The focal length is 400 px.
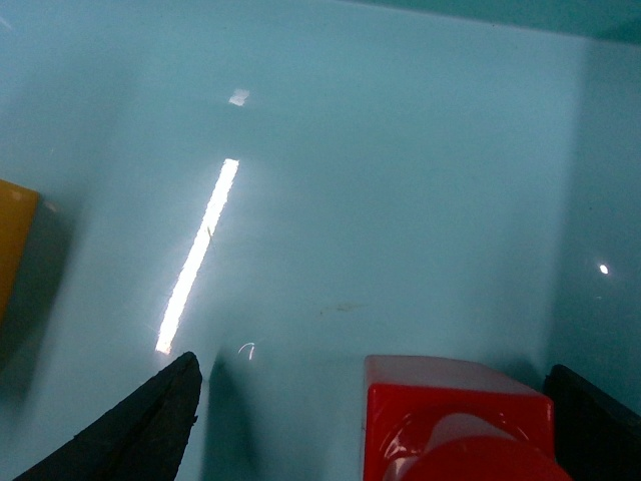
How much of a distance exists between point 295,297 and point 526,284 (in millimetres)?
61

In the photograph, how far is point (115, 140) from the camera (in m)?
0.117

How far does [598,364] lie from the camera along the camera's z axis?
0.101 m

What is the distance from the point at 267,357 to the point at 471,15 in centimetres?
11.0

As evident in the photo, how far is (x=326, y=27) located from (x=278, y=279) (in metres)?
0.074

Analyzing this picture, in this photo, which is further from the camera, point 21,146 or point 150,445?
point 21,146

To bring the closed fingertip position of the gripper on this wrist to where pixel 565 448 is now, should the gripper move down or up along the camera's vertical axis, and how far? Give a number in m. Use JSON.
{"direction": "down", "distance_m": 0.021}

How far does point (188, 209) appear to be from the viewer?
0.113 m

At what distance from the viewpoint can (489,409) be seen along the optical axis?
0.233ft

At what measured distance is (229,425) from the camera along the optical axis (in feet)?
0.341

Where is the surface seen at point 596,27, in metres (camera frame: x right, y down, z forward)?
(0.073, -0.060, 0.108)

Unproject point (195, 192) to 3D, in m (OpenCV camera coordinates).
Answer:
(-0.036, -0.016, 0.113)

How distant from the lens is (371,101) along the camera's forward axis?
4.44 inches

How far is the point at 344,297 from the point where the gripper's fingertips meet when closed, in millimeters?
12

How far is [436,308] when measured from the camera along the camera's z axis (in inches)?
4.13

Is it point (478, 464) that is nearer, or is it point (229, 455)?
point (478, 464)

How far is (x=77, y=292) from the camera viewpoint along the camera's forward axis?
112 millimetres

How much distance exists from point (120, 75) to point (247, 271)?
7.1 cm

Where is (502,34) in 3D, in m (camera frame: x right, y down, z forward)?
(0.050, -0.061, 0.112)

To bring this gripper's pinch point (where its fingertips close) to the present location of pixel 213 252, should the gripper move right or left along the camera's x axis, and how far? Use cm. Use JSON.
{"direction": "left", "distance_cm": 4.0}

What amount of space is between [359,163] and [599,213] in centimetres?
6.5

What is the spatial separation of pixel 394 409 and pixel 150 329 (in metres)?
0.071

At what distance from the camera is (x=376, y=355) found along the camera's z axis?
0.101 meters

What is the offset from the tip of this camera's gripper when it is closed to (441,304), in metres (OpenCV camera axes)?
(0.021, -0.009, 0.004)
